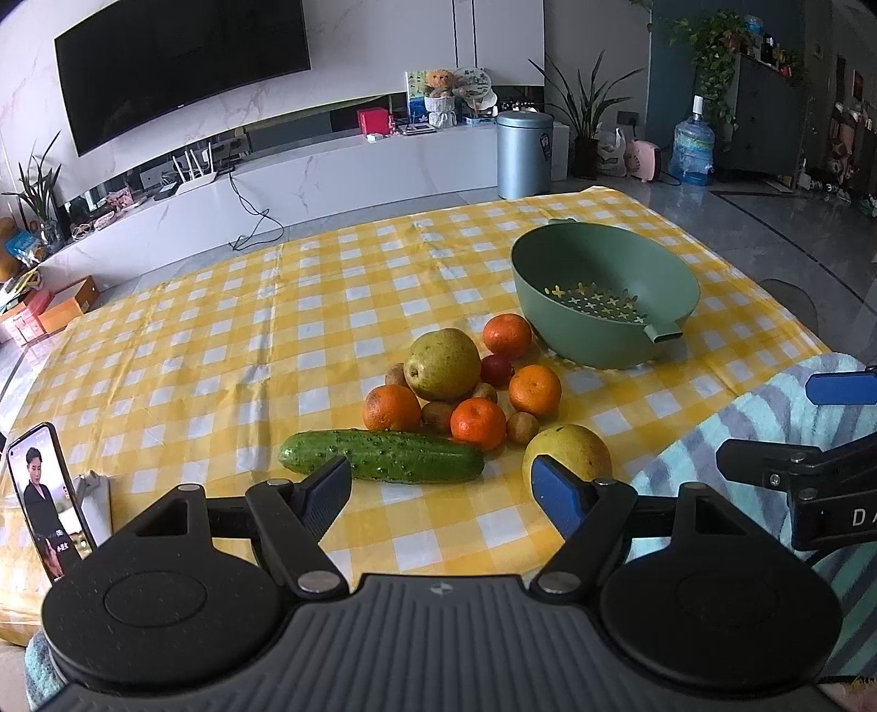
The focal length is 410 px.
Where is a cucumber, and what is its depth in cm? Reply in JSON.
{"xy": [385, 455], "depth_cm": 28.4}
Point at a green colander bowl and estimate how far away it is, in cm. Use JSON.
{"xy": [604, 295], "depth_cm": 45.9}
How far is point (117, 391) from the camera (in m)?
0.39
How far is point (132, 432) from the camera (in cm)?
34.8
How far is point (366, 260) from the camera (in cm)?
55.6
